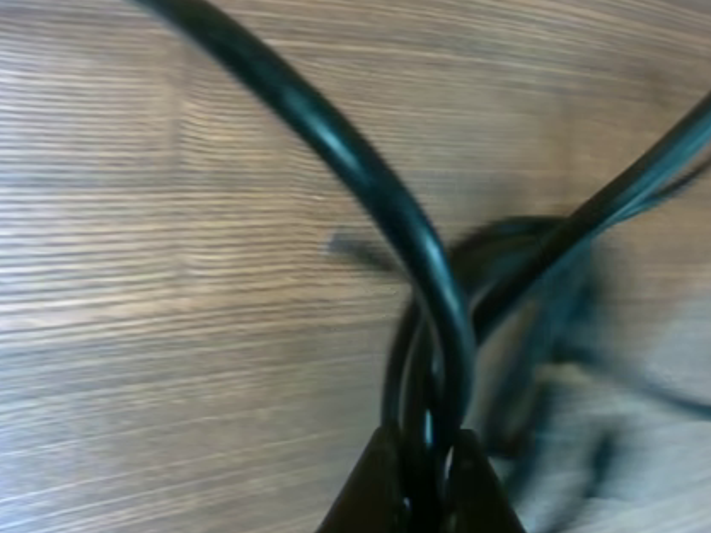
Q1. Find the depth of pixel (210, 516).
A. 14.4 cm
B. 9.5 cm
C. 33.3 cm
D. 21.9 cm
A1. D. 21.9 cm

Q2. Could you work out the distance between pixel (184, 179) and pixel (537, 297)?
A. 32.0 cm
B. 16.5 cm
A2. B. 16.5 cm

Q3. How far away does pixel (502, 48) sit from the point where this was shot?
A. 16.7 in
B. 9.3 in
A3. B. 9.3 in

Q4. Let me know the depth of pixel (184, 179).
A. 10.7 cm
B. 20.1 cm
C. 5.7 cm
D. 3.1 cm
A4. B. 20.1 cm

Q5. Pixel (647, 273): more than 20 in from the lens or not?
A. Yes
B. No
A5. B. No

